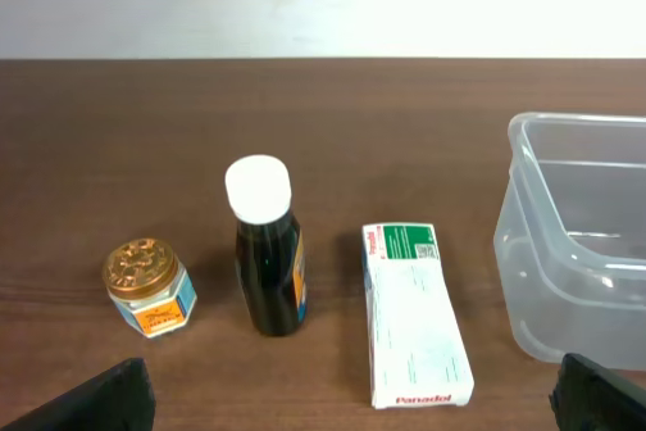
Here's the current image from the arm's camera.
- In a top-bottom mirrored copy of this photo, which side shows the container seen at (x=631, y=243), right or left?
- Right
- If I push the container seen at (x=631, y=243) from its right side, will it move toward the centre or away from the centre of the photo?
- Toward the centre
